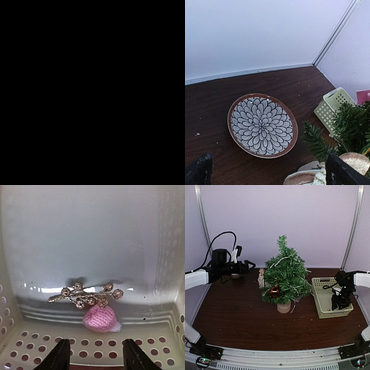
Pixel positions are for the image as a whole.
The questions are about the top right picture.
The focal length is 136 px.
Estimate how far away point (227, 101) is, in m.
0.411
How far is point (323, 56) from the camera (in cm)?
81.9
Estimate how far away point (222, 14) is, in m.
0.321
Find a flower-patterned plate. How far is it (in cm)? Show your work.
Position in the image: (262, 125)
Edges: (236, 100), (288, 151)
Span in pixels = √((288 − 236)² + (151 − 100)²) = 73 px
True span ≈ 20.2 cm
Distance from the camera = focal length × true span / span in pixels = 136 × 20.2 / 73 = 37.6 cm
